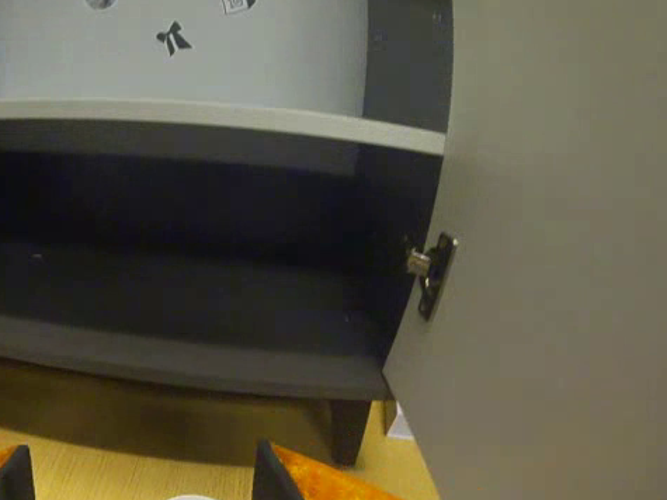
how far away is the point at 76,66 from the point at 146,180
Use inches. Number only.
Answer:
7.3
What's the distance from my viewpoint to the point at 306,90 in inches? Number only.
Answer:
20.1
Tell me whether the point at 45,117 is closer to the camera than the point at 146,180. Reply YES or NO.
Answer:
YES
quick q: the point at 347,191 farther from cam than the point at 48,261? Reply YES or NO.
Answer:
YES
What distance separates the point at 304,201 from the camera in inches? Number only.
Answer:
21.4
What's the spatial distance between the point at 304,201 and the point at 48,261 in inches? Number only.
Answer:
12.1
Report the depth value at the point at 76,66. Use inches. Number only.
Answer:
16.9
